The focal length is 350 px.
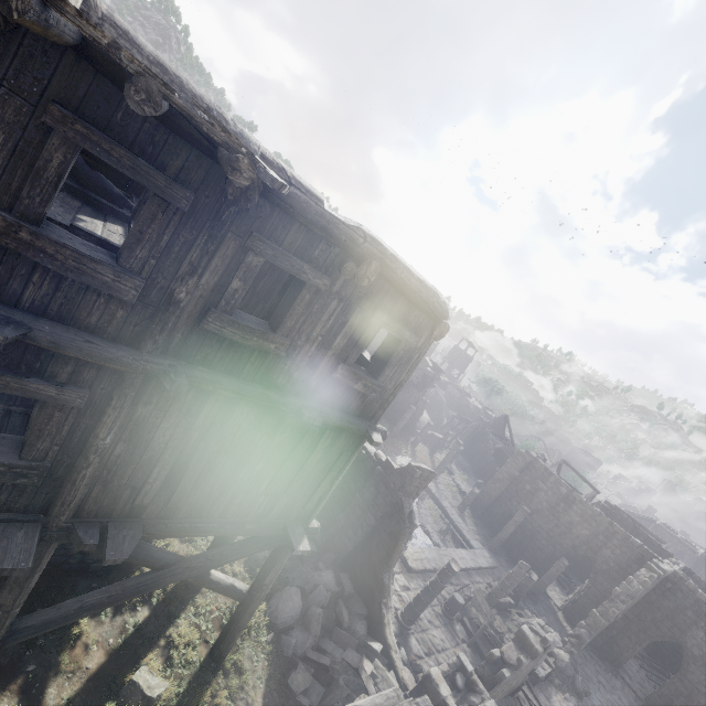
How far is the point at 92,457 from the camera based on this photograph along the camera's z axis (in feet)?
15.5

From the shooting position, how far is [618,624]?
21.5m

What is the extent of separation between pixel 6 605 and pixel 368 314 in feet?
22.5

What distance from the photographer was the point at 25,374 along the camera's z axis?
157 inches

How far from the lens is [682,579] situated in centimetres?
2061

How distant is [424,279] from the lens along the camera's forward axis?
6.41m

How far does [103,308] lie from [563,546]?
3091 cm

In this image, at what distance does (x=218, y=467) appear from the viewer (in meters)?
5.95

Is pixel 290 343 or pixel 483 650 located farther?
pixel 483 650

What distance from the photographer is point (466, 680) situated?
1006 centimetres

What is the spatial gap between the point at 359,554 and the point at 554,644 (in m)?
7.24

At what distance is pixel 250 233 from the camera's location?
4.50 metres

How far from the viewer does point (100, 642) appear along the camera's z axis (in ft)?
24.2

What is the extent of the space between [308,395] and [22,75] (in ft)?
16.2

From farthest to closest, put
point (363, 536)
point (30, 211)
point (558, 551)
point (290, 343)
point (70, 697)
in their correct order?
point (558, 551) → point (363, 536) → point (70, 697) → point (290, 343) → point (30, 211)

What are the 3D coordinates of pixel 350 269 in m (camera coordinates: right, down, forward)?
(-0.04, -1.25, 5.29)

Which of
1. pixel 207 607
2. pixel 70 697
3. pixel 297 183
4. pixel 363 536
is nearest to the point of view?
pixel 297 183

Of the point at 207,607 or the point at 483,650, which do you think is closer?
the point at 207,607

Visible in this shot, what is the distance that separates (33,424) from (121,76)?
4.08m

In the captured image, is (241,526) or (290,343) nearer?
(290,343)

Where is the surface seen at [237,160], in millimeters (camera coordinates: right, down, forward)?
(-935, -1561, 2863)

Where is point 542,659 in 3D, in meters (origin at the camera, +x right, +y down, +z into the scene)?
(6.98, 11.29, 13.02)

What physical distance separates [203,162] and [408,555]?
1905 cm
